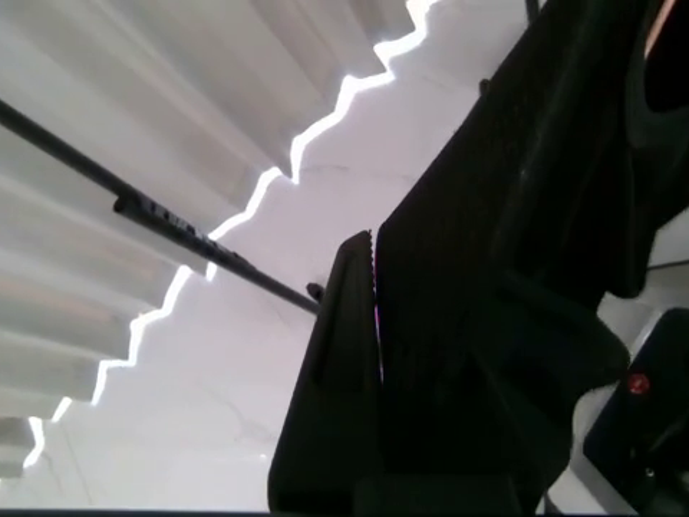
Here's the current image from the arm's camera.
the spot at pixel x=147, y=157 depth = 120.7cm
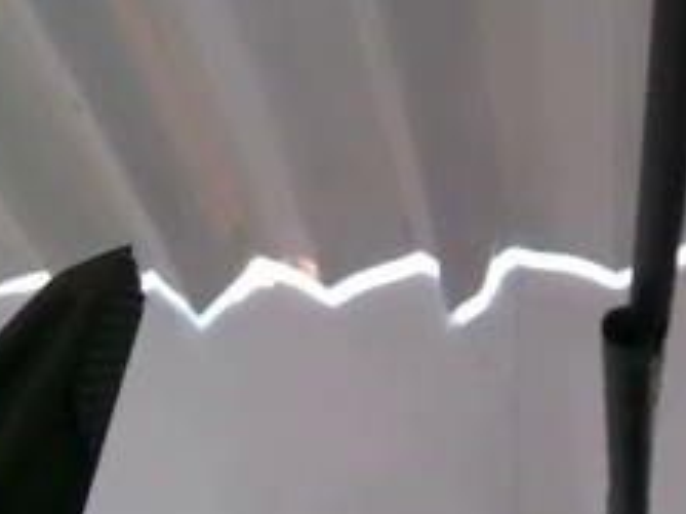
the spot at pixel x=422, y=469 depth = 124.5cm
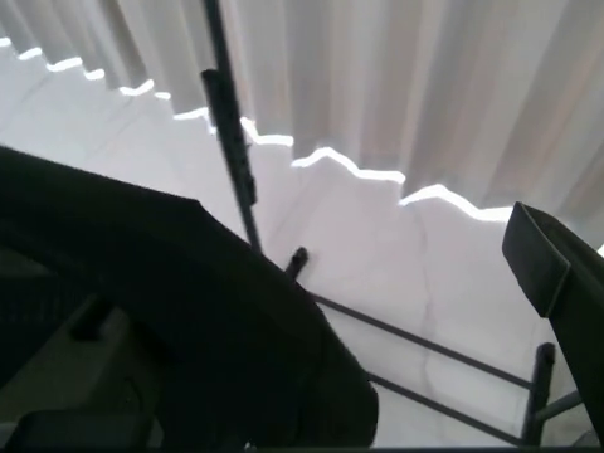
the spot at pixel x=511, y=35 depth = 89.7cm
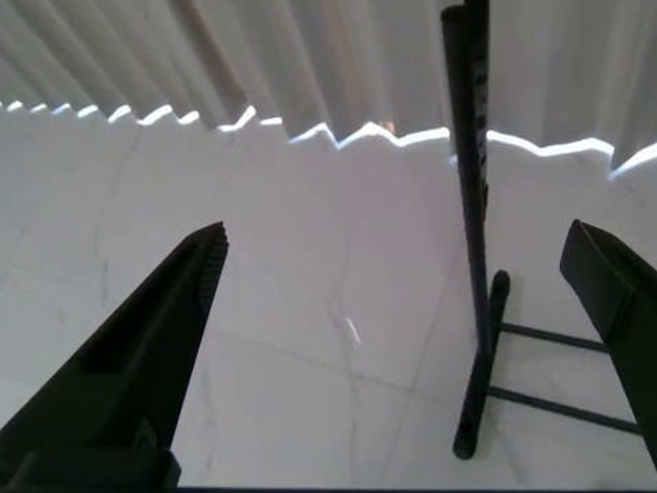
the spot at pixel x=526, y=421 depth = 82.9cm
